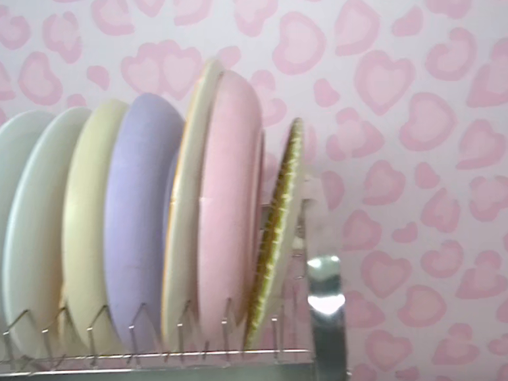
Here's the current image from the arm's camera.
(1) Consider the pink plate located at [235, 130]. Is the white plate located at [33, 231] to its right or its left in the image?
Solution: Left
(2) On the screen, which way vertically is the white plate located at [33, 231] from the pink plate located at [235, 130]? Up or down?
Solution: Down
